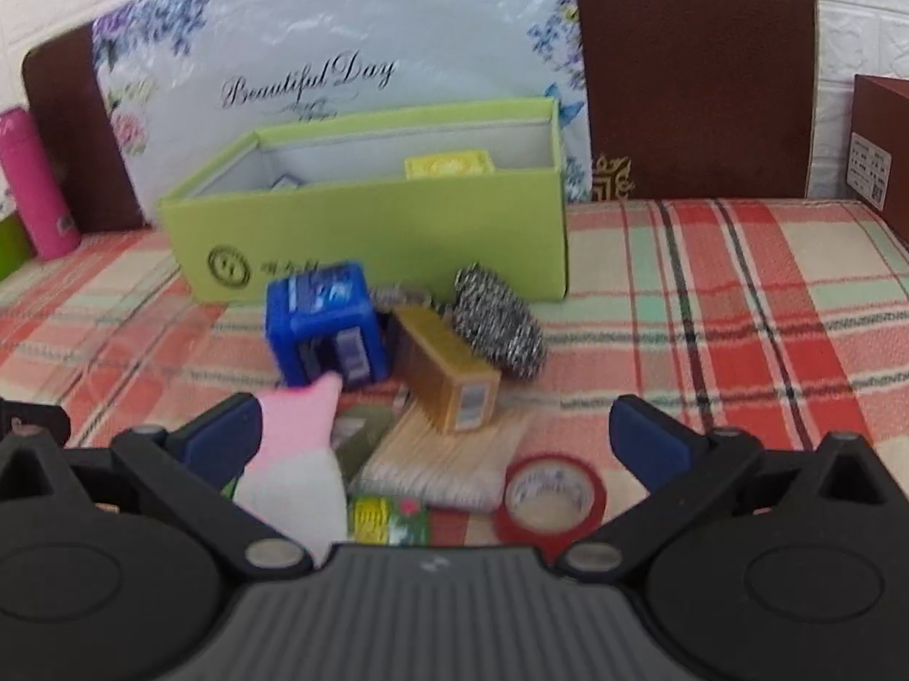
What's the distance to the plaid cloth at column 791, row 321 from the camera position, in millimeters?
About 281 mm.
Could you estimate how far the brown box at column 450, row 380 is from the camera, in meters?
Maybe 0.243 m.
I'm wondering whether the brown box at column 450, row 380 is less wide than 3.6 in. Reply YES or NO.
YES.
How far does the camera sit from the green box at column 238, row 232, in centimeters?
Maybe 35.6 cm.
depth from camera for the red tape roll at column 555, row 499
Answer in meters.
It's roughly 0.203 m from the lens.
